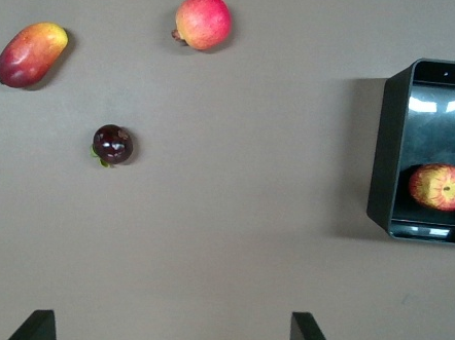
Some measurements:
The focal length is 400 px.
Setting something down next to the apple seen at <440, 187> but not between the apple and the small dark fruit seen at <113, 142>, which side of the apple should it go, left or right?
right

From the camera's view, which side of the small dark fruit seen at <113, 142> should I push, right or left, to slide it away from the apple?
right

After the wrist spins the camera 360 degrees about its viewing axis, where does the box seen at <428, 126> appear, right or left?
right

